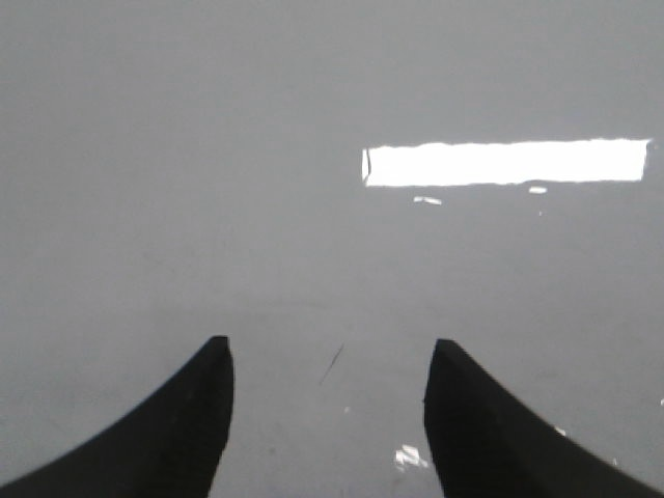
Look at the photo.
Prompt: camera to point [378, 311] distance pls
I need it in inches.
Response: 8.2 inches

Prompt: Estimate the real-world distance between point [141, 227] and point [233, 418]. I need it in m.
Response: 0.087 metres

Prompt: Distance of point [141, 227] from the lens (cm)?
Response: 21.6 centimetres

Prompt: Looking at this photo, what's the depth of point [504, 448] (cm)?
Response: 7.4 centimetres

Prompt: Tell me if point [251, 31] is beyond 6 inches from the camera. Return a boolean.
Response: true

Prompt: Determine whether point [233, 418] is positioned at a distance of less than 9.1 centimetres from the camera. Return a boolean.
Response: false

